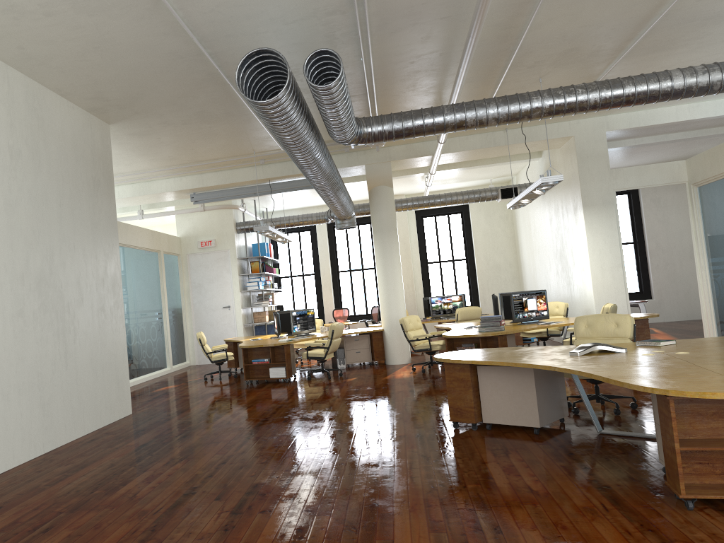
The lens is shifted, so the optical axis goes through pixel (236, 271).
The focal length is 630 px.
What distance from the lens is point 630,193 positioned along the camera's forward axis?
18.1 meters

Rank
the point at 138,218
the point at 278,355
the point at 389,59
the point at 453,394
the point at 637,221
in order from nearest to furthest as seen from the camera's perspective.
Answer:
the point at 453,394
the point at 389,59
the point at 278,355
the point at 138,218
the point at 637,221

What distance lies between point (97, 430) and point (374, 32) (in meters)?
6.00

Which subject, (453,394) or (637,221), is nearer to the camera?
(453,394)

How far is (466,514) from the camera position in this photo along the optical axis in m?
4.03

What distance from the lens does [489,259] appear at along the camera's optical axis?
18.7 m

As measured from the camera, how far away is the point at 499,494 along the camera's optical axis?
4.35 metres

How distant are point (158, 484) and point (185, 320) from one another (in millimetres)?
11621

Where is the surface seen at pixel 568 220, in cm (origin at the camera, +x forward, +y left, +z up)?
(1290, -682, 105)

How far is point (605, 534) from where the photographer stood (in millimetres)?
3531

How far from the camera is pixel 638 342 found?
614cm

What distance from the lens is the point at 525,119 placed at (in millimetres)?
7505

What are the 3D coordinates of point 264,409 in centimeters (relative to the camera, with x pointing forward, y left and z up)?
(875, -39, -193)

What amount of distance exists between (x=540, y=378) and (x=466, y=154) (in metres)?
7.73

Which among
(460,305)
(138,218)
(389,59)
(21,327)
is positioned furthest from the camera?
(138,218)

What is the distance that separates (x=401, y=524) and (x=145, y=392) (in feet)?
27.6

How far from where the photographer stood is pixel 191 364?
17.0 m

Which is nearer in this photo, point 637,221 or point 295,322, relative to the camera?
point 295,322

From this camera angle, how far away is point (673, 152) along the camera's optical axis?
16140 mm

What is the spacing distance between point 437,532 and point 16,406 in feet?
15.1

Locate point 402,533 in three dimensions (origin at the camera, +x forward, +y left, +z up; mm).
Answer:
(3806, -1007, -1590)

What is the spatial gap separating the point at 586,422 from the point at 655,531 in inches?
118

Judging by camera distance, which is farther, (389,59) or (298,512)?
(389,59)
